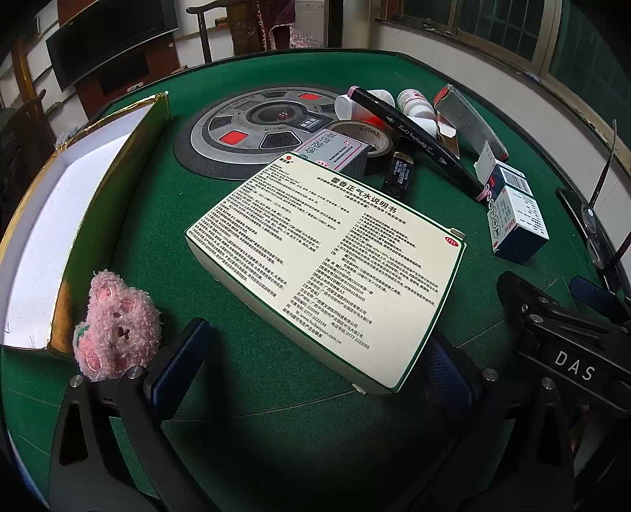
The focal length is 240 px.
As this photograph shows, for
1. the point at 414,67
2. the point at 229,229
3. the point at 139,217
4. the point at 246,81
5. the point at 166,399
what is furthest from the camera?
the point at 414,67

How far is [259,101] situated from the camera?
0.25 meters

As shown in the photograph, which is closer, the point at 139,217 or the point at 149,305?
the point at 149,305

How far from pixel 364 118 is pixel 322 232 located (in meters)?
0.17

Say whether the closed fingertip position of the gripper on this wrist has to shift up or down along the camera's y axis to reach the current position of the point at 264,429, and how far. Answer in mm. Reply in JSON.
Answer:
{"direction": "down", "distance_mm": 42}

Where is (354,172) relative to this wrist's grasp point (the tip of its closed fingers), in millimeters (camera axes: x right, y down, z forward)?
(25, -86, 7)

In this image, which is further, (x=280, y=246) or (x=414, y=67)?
(x=414, y=67)

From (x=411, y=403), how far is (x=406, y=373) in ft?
0.17

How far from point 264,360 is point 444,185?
0.18 meters

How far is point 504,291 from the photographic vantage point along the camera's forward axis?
0.366ft

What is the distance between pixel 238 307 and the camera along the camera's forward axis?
4.69 inches

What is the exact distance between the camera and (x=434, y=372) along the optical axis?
8.1cm

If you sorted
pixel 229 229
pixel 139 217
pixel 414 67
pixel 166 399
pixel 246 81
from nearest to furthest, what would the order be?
pixel 166 399, pixel 229 229, pixel 139 217, pixel 246 81, pixel 414 67

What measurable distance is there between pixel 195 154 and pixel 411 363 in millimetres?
226

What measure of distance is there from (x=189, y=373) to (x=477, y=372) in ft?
0.35

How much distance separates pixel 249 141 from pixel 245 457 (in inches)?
9.06

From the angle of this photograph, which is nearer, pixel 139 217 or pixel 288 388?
pixel 288 388

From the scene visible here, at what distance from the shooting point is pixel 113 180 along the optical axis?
138 millimetres

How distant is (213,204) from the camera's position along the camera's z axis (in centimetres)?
15.7

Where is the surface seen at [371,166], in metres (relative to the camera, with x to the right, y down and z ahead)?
(0.043, -0.067, 0.164)

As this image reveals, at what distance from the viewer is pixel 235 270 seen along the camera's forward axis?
78 mm

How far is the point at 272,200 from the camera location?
94 mm

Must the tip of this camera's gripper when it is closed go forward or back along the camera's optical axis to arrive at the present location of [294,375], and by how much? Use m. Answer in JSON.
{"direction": "back", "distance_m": 0.029}

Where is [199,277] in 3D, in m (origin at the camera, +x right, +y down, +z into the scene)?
(-0.064, 0.011, 0.128)

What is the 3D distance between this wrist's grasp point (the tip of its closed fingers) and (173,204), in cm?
13.2

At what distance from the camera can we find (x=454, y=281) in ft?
0.41

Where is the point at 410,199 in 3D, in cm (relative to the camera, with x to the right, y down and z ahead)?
(6.9, -4.2, 15.9)
